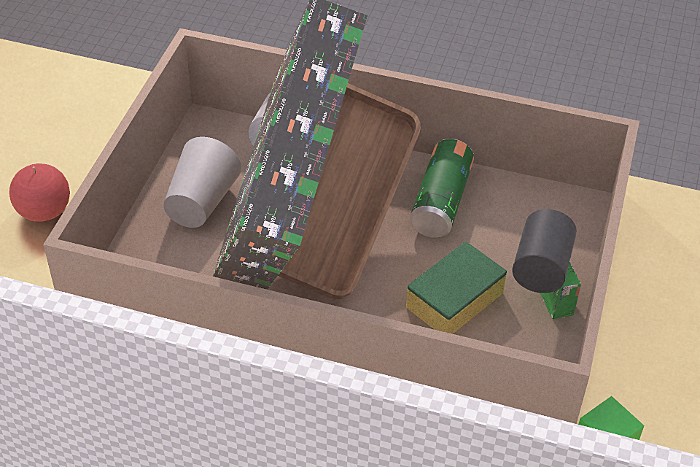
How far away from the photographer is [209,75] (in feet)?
5.303

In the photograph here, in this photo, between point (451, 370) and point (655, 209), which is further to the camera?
point (655, 209)

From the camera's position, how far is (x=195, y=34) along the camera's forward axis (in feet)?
5.179

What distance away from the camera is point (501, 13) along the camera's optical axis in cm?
309.6

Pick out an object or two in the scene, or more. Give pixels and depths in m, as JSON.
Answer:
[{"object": "cylinder", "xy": [545, 251], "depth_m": 1.331}, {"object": "cup", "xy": [200, 181], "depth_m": 1.466}]

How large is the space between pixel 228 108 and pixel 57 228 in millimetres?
383

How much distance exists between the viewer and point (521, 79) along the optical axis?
9.580 ft

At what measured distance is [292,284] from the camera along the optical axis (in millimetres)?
1446

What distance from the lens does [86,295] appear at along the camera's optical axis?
54.01 inches

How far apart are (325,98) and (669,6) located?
6.977 ft

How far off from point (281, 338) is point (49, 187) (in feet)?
1.201

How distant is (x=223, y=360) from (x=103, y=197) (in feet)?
1.992

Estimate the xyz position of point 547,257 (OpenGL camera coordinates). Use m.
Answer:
(0.216, -0.027, -1.325)

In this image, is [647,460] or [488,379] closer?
[647,460]

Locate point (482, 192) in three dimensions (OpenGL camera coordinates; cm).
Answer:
(17.0, 5.3, -155.7)

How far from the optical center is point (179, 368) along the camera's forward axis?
899mm

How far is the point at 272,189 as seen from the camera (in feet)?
3.902

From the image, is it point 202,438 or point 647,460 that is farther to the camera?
point 202,438
